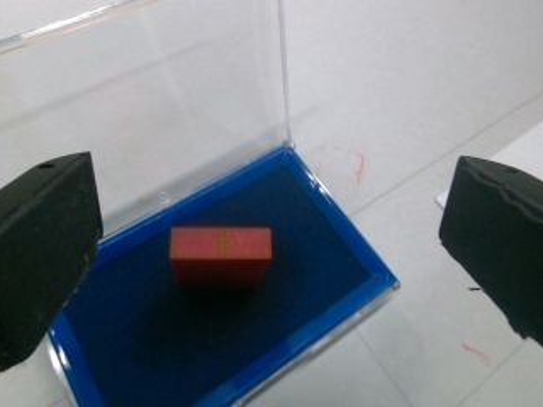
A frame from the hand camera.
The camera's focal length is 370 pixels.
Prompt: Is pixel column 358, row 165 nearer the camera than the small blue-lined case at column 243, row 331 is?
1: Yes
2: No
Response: 2

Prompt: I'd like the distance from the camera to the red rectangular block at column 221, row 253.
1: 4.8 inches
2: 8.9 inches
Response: 1

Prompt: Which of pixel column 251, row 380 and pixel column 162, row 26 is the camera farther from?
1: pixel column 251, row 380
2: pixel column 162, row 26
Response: 2

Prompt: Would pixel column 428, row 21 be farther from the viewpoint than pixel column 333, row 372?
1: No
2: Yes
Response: 2

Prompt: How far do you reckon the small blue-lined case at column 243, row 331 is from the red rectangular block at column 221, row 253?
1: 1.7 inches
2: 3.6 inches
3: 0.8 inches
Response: 1

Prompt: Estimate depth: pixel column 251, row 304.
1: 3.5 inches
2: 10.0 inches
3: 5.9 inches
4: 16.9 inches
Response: 3

